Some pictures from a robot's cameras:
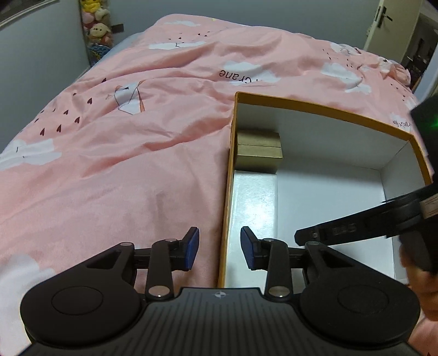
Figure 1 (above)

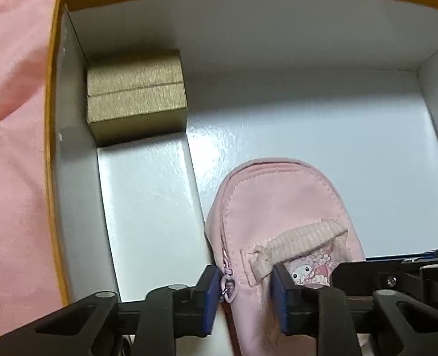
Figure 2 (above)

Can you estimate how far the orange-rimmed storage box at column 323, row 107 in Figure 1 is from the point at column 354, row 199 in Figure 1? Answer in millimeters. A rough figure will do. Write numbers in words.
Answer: One hundred sixty-eight millimetres.
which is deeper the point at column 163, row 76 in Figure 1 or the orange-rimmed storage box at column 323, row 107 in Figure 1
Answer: The point at column 163, row 76 in Figure 1.
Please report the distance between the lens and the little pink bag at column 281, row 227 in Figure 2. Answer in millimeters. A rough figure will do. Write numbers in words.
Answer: One hundred seventy-two millimetres.
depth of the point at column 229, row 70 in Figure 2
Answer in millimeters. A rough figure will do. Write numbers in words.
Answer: Two hundred forty-five millimetres.
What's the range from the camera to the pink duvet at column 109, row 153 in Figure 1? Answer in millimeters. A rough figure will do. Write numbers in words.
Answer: Two hundred thirty-three millimetres.
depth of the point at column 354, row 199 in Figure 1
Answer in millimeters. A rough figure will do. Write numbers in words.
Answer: Two hundred eighty-six millimetres.
